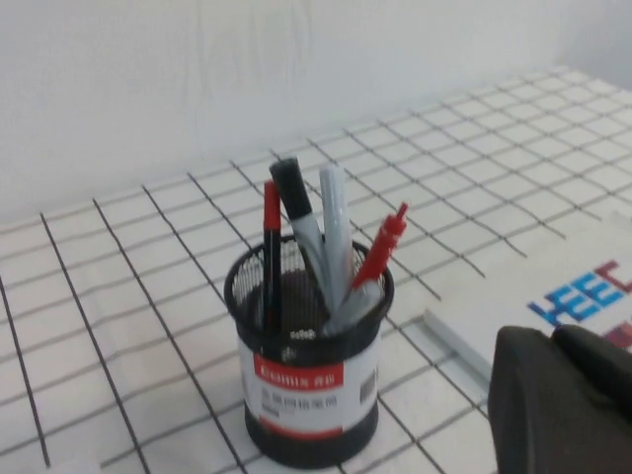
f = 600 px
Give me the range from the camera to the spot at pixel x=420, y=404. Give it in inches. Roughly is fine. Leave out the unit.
15

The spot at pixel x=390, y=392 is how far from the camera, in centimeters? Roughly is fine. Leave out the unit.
39

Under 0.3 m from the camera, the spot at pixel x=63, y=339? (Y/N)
N

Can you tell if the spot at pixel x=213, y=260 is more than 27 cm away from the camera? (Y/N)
Y

